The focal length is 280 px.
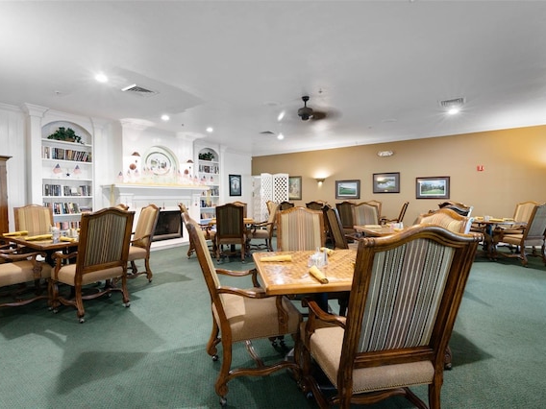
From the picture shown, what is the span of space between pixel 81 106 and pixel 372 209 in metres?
5.72

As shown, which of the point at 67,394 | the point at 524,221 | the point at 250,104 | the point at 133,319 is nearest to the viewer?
the point at 67,394

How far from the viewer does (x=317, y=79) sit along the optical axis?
379 cm

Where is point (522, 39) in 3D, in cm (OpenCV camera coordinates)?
(250, -165, 287)

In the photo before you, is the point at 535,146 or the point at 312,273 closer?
the point at 312,273

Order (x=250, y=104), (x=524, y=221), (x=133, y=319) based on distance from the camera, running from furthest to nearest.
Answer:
(x=524, y=221), (x=250, y=104), (x=133, y=319)

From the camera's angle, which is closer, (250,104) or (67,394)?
(67,394)

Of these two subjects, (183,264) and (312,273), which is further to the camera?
(183,264)

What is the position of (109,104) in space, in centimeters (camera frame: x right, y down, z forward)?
(-282, -173, 476)

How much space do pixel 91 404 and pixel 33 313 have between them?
1865 millimetres

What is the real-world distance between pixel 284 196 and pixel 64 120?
19.9 ft

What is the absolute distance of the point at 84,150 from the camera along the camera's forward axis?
575cm

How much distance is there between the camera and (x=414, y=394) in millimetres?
1743

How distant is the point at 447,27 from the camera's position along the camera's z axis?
2666 millimetres

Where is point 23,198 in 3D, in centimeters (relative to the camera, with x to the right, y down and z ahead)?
(-450, -11, 495)

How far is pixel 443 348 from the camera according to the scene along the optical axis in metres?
1.26

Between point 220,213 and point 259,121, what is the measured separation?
7.25 feet

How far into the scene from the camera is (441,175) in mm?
7094

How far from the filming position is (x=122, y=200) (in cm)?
586

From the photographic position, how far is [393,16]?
2505 millimetres

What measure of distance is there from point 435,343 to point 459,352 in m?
1.32

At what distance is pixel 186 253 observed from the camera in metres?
5.86

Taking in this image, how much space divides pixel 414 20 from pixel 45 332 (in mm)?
4343
